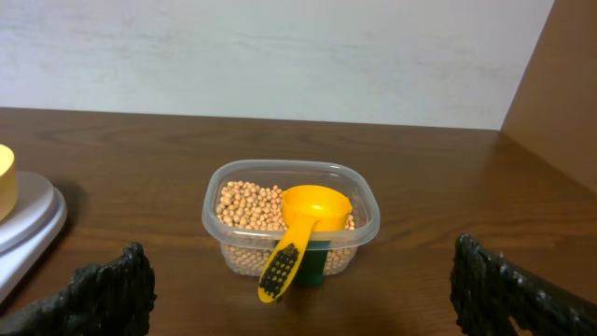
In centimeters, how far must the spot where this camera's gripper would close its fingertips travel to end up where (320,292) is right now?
20.6

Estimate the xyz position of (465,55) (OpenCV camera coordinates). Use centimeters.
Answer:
(34.0, -22.2, 60.3)

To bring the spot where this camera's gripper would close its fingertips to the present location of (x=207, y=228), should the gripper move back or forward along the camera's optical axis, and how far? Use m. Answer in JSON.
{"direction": "forward", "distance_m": 0.151}

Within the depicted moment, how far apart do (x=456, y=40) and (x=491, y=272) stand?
0.636 m

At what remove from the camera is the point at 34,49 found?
506mm

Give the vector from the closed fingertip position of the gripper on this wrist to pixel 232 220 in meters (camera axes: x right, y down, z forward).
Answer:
(-0.056, 0.013, 0.174)

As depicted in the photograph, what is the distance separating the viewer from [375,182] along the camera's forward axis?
1.497 ft

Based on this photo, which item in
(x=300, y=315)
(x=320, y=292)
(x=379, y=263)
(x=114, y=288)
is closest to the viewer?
(x=114, y=288)

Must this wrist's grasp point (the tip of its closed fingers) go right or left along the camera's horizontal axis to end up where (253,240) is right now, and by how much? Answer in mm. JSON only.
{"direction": "left", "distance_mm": 33}

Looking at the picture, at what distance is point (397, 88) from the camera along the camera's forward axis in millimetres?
620

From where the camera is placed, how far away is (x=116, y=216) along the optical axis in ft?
1.118

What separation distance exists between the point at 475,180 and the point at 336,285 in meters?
0.334

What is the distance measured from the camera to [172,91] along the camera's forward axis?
1.862ft

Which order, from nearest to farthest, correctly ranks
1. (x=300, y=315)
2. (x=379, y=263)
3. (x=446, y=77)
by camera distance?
(x=300, y=315) → (x=379, y=263) → (x=446, y=77)

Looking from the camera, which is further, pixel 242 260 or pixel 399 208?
pixel 399 208

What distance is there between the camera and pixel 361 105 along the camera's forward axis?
0.629 m

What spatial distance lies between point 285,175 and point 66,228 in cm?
24.0

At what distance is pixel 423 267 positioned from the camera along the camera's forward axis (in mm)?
321

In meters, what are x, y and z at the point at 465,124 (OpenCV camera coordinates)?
(0.388, -0.095, 0.686)

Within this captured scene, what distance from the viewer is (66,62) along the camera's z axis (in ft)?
1.707

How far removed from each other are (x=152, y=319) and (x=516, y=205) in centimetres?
48.6

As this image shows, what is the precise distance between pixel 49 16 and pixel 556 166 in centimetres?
92.5

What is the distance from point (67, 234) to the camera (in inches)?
12.27

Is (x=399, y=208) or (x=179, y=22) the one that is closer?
(x=399, y=208)

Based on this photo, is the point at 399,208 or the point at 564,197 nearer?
the point at 399,208

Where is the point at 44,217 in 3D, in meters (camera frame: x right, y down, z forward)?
(-0.240, 0.049, 0.286)

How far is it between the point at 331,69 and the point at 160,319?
19.47 inches
